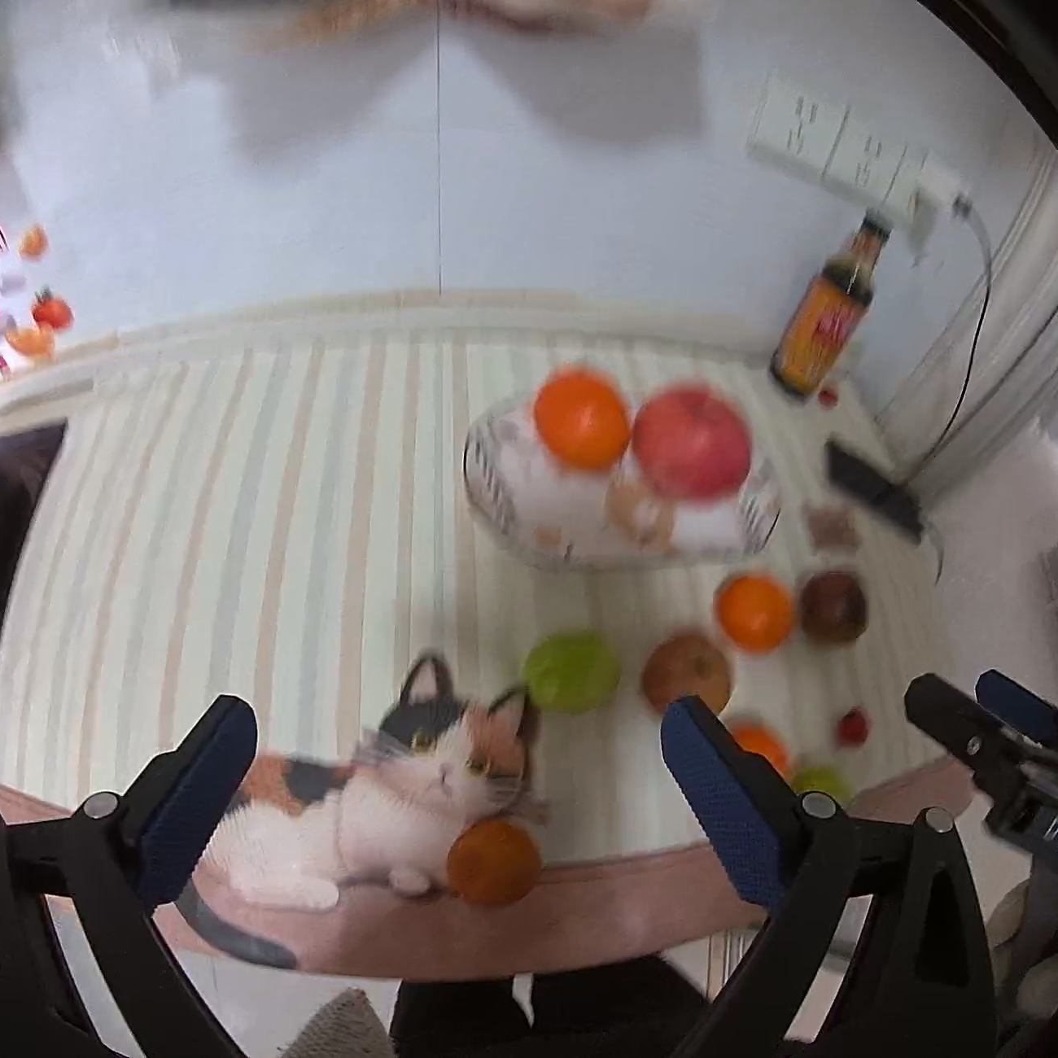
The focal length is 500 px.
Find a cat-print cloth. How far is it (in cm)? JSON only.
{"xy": [305, 828], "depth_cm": 28.8}
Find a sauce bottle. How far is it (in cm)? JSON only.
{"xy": [839, 295], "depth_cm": 33.8}
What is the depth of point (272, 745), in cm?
31.3
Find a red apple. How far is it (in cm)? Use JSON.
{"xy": [689, 439], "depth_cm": 33.4}
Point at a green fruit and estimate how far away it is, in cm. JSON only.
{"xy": [572, 670], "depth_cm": 29.0}
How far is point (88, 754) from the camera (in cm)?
29.7
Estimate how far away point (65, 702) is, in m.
0.313
